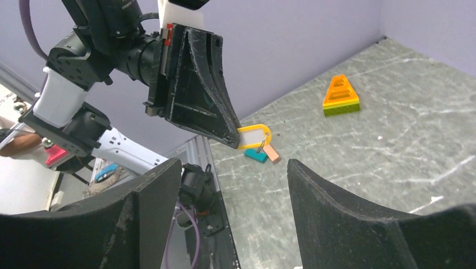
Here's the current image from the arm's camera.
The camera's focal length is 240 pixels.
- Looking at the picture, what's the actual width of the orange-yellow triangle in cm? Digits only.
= 8
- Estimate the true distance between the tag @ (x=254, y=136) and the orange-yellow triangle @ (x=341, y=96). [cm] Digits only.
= 54
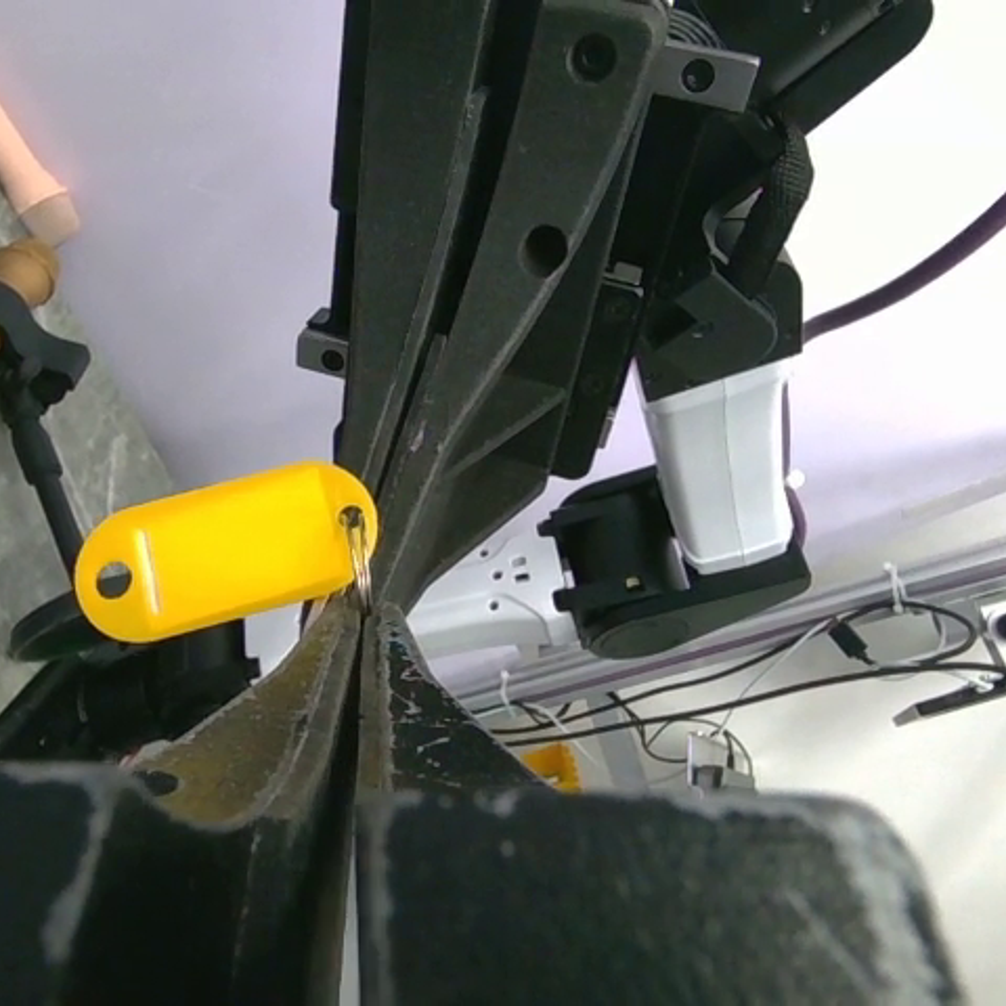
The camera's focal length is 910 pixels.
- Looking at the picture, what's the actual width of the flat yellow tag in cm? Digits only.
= 2
